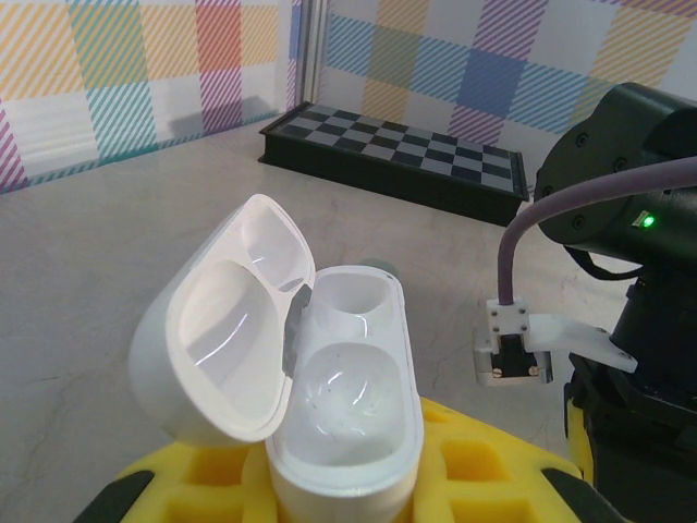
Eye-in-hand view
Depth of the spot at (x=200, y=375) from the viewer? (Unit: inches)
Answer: approximately 1.9 inches
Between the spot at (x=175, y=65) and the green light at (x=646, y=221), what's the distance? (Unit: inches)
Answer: approximately 24.0 inches
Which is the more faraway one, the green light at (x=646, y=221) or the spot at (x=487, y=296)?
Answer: the spot at (x=487, y=296)
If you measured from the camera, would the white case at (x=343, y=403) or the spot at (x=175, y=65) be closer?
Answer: the white case at (x=343, y=403)
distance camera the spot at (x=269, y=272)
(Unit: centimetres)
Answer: approximately 8.3 centimetres
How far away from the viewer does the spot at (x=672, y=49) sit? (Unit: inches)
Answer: approximately 21.5 inches
